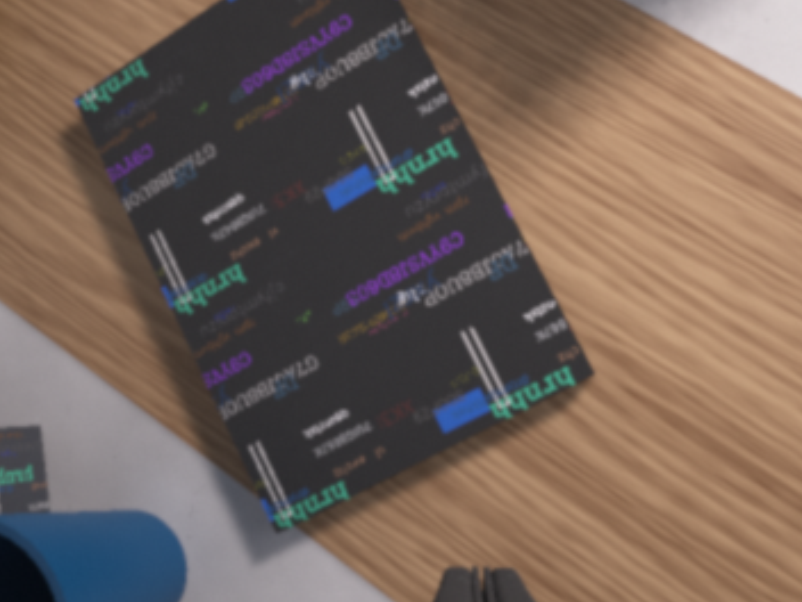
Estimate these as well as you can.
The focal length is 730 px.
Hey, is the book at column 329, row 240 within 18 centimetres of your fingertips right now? yes
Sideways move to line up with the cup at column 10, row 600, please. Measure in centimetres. 16 centimetres left
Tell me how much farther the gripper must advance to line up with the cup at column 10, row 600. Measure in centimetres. around 8 centimetres
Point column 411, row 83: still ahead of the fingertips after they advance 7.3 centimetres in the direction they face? yes
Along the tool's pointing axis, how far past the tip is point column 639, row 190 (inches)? around 4 inches
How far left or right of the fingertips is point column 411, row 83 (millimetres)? 20 millimetres left
